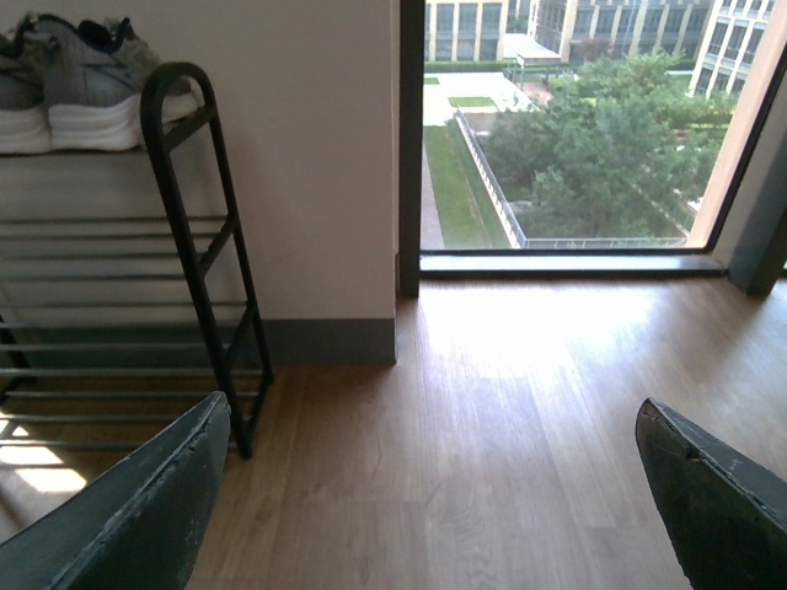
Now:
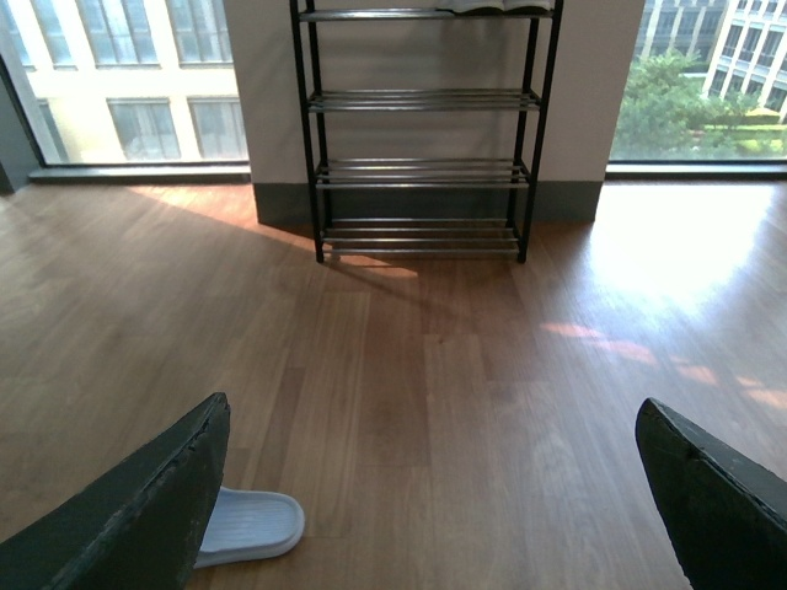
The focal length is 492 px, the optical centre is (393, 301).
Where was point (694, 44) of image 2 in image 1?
[680, 42]
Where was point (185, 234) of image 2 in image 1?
hidden
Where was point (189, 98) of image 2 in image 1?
hidden
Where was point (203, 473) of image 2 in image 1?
on the gripper
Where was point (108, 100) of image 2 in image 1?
hidden
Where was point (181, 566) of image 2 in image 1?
on the gripper
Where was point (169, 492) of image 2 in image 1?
on the gripper
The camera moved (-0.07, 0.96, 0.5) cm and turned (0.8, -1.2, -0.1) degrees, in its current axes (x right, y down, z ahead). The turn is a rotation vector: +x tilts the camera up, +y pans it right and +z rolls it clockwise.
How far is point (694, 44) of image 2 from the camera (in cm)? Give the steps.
In image 1: (680, 42)
Lens distortion: small
Corrected for the turn = (680, 42) rotated by (-0.8, 1.2, 0.1) degrees = (692, 48)
Parallax in y = 48 - 44 = 4 px, too small to triangulate
Estimated depth: about 148.6 cm
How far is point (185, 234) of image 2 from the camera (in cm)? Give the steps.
In image 1: hidden, so can't triangulate
Estimated depth: about 129.6 cm
